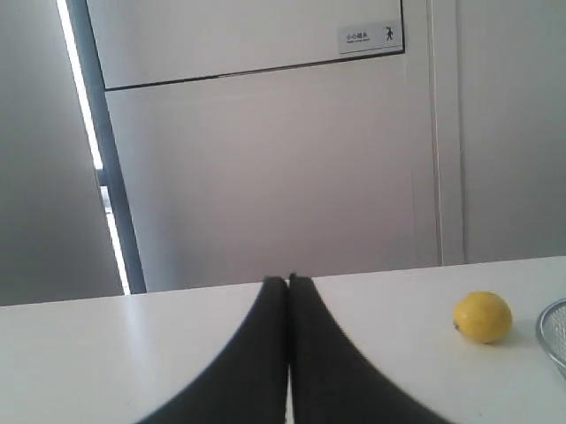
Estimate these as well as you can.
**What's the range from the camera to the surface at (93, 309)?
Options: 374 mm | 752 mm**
752 mm

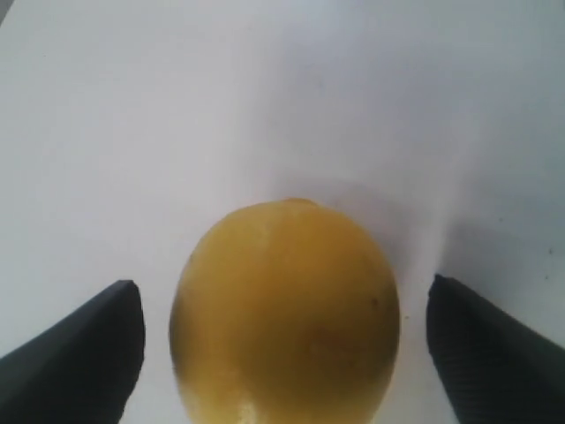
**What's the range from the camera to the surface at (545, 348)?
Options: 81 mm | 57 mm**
81 mm

